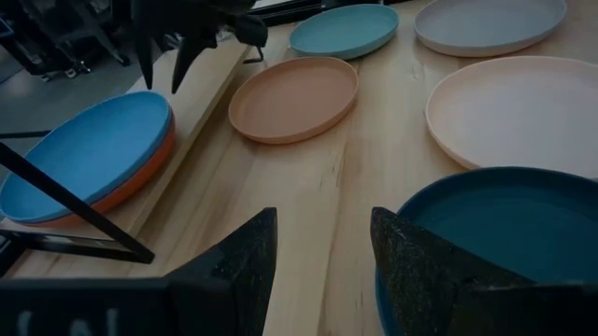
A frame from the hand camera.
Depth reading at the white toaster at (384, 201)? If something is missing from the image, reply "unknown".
unknown

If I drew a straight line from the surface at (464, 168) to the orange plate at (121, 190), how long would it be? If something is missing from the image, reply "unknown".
13.0 in

